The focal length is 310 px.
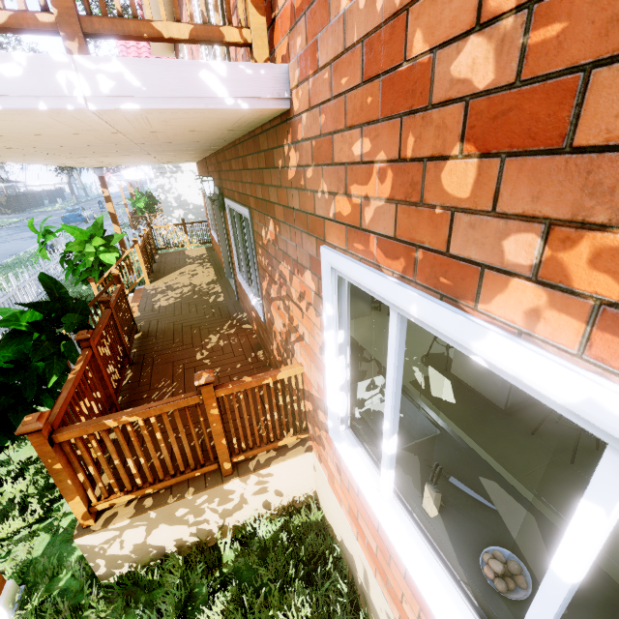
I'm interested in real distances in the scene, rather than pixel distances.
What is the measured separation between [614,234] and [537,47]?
0.38 metres

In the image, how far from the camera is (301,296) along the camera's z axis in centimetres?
231

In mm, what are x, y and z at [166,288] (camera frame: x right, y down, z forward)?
(-3453, -503, 7492)

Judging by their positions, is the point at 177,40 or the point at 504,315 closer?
the point at 504,315

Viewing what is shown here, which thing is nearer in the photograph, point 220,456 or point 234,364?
point 220,456

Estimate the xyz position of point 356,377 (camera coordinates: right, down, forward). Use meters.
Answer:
(0.40, 0.57, 2.61)

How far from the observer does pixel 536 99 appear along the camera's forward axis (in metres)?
0.60

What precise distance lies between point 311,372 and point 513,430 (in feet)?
7.23

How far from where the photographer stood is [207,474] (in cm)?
283

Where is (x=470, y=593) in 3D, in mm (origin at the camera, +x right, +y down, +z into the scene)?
(697, 1228, 1339)

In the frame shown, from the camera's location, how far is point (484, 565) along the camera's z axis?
1.34 m

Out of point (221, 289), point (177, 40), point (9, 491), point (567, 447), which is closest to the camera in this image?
point (177, 40)

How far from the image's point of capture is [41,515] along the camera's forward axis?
325cm

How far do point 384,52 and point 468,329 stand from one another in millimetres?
886

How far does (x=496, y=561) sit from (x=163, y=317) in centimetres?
598

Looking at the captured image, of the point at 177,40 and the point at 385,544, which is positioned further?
the point at 385,544

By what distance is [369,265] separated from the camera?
1307 millimetres

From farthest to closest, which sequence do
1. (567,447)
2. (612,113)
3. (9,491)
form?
1. (9,491)
2. (567,447)
3. (612,113)

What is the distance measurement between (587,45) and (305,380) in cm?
250

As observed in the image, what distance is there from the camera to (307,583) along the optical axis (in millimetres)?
2684

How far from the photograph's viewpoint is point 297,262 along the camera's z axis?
7.32ft

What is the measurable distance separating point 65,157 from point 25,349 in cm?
267

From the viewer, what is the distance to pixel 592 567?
52.7 inches
